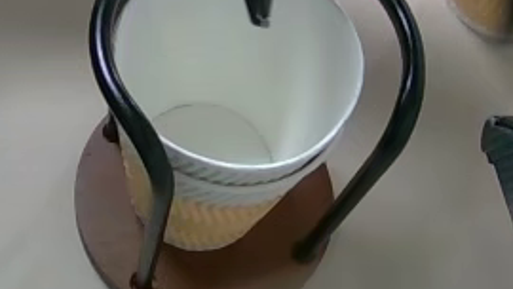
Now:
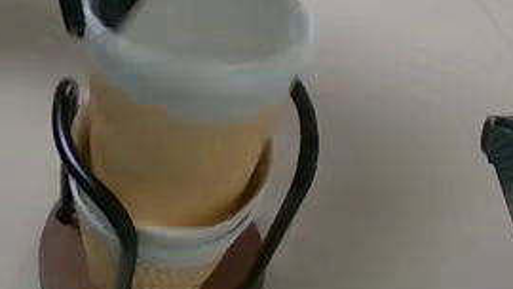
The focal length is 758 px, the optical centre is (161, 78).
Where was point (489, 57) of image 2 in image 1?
out of view
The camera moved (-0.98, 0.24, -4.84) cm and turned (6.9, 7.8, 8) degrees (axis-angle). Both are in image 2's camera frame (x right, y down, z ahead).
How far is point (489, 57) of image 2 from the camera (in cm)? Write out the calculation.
Match in image 1: out of view, so can't triangulate
Estimated depth ≈ 44.7 cm
